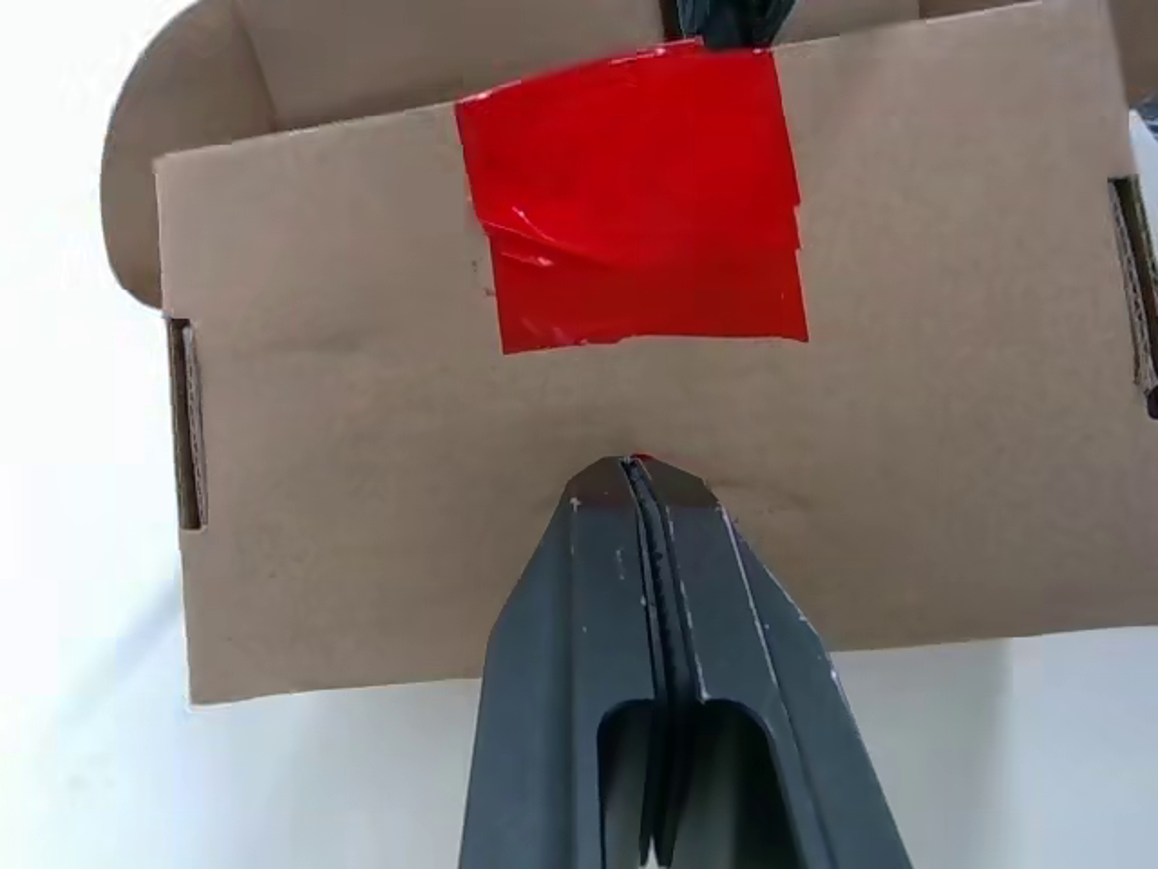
the red tape width, estimated: 0.047 metres
the red tape depth: 0.105 metres
